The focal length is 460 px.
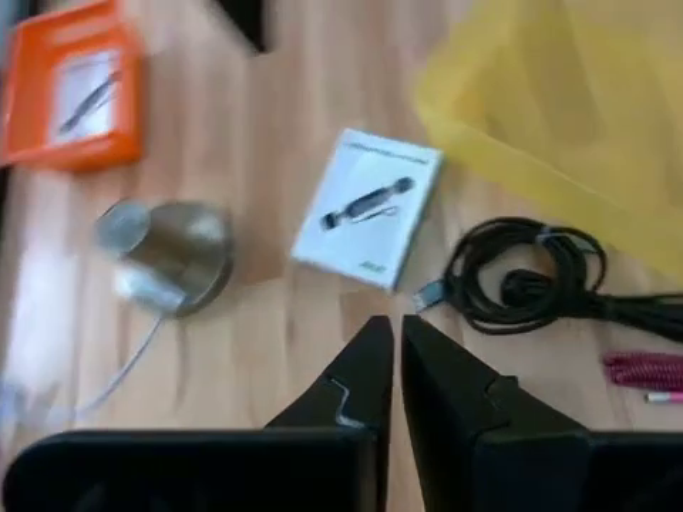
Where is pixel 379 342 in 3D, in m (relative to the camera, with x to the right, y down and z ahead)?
(0.007, 0.016, 0.088)

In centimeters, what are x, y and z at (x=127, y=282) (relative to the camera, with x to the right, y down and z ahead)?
(-17.4, 2.1, 38.2)

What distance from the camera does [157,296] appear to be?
0.373 meters

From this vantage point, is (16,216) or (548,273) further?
(16,216)

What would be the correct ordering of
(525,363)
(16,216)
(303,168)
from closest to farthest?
(525,363)
(303,168)
(16,216)

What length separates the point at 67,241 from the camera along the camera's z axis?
432mm

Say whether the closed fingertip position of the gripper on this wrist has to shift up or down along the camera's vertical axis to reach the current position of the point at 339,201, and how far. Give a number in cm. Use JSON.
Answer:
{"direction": "up", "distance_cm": 6.4}

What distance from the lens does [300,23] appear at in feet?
1.488

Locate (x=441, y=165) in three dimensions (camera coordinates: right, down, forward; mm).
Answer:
(82, -74, 374)

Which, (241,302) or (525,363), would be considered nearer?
(525,363)

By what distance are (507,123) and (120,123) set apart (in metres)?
0.331

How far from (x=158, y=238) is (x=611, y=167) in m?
0.342

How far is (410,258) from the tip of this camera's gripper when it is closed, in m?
0.253

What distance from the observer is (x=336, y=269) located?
360 millimetres

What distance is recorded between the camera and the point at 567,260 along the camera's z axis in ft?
1.028

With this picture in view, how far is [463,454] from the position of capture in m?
0.061

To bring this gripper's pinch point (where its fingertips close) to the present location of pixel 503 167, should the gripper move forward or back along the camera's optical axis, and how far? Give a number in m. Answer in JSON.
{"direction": "forward", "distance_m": 0.219}

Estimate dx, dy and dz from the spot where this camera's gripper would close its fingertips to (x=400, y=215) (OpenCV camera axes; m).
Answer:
(0.031, -0.052, 0.250)

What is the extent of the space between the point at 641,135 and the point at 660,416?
207 mm

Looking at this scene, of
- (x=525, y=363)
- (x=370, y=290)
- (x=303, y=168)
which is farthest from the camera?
(x=303, y=168)

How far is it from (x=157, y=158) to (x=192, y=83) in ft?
0.279

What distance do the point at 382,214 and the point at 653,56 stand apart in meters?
0.256

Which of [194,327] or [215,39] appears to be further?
[215,39]

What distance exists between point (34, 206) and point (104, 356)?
175 millimetres

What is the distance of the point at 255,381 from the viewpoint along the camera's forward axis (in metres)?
0.357

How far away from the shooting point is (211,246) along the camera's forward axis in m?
0.378

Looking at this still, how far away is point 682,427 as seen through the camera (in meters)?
0.290
